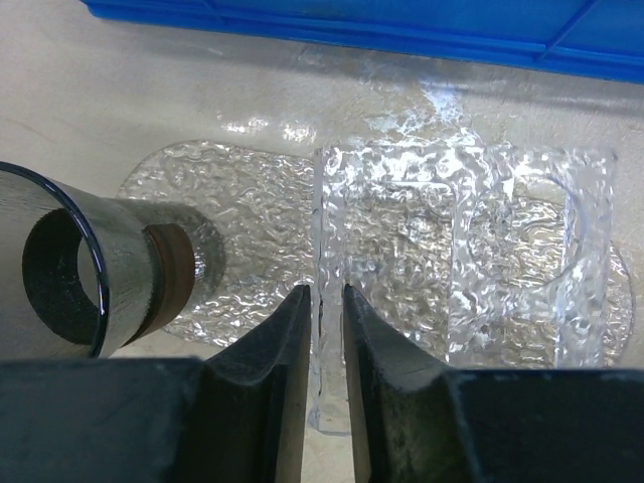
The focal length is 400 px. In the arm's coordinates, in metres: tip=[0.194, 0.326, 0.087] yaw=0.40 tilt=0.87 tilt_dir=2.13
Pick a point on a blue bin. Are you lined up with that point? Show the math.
Blue bin: at (582, 37)
Where the gripper would land if it went straight down: (349, 279)
Error right in the image ≈ 0.101 m
Error up in the image ≈ 0.105 m
Image right, in the arm's axes = (cos(yaw), sin(yaw)) = (cos(0.40), sin(0.40)) = (0.921, 0.389)
Image up, in the arm's axes = (-sin(yaw), cos(yaw)) = (-0.389, 0.921)
Move = error right · image right + error up · image up = 0.101 · (0.921, 0.389) + 0.105 · (-0.389, 0.921) = (0.052, 0.136) m
New position = tip + move = (0.194, 0.326) + (0.052, 0.136) = (0.246, 0.462) m
Distance to move = √(0.052² + 0.136²) = 0.146 m
Lined up (within 0.02 m)? 0.146 ≥ 0.02, so no
